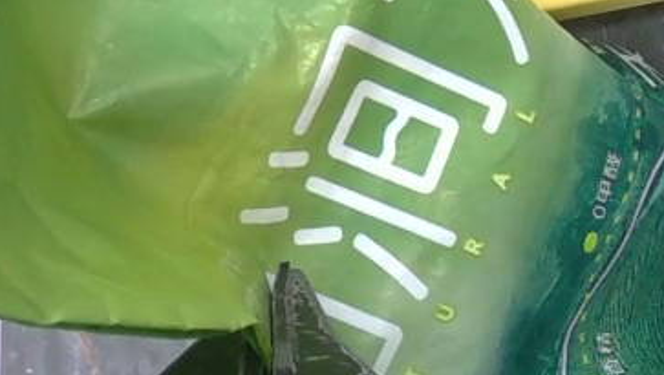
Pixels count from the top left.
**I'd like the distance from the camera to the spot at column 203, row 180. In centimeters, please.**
13.9

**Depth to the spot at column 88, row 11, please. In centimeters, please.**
13.1

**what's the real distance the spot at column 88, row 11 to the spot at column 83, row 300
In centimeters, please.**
4.9

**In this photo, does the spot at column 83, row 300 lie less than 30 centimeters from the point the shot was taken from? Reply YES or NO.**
YES

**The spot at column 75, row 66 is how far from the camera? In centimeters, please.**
13.0

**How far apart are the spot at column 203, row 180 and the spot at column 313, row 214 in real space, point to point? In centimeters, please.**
2.2

